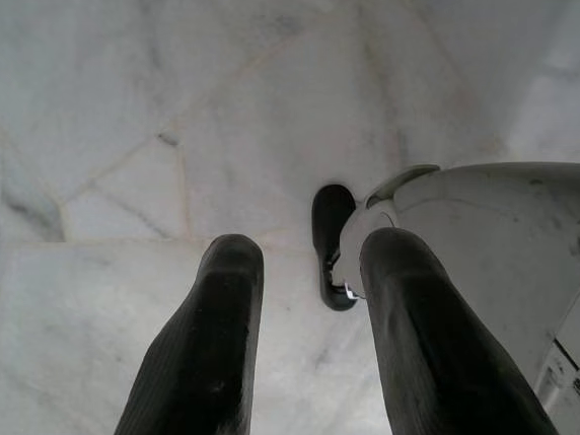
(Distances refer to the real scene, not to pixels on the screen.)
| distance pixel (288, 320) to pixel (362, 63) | 16 inches. |
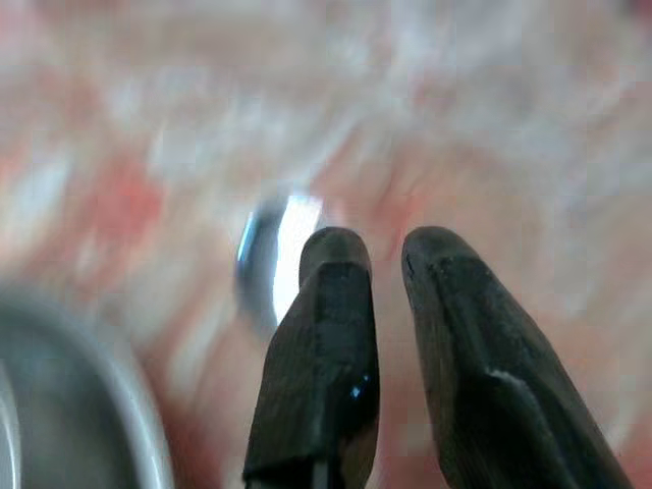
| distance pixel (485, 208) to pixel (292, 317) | 5 inches. |
